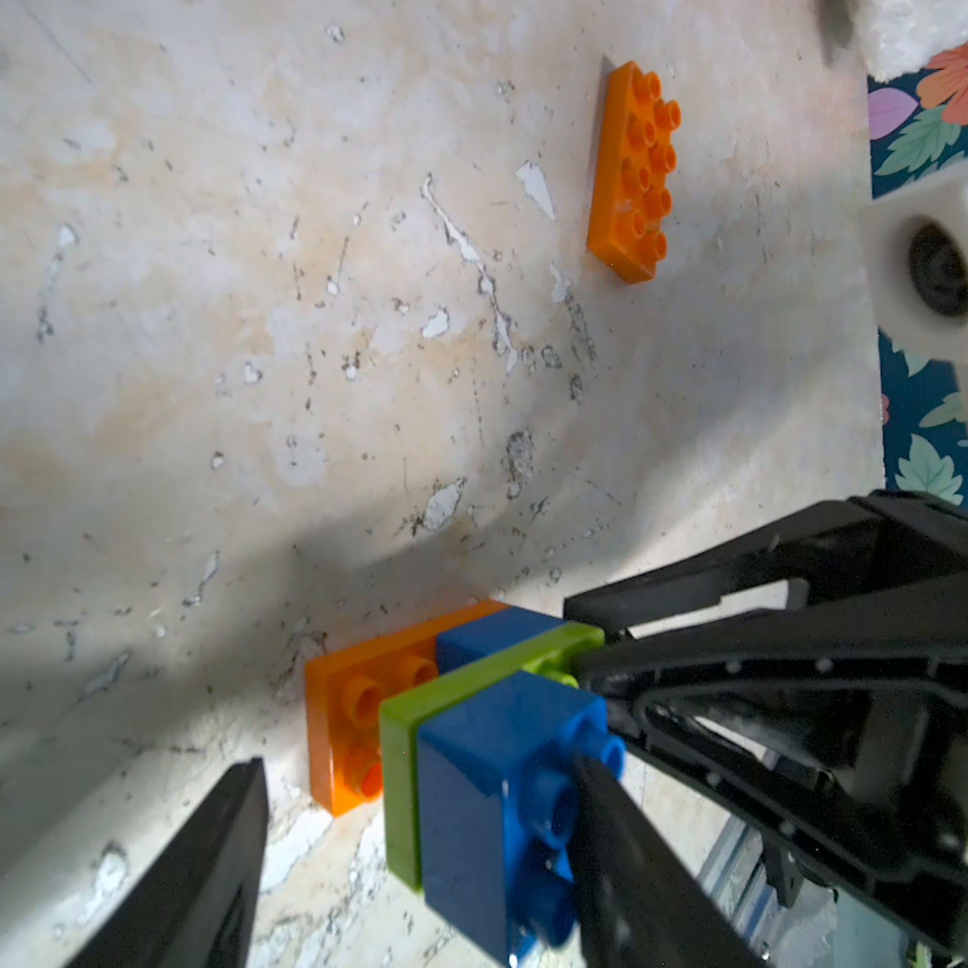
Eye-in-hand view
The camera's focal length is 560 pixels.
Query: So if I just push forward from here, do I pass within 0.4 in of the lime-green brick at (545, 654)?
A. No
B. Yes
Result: A
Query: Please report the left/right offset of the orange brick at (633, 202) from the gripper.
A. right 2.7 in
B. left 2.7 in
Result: A
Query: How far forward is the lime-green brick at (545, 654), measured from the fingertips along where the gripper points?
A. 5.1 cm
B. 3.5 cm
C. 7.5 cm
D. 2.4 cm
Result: D
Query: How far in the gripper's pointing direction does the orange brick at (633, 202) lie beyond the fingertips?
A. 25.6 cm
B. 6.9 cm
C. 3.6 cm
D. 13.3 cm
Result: D
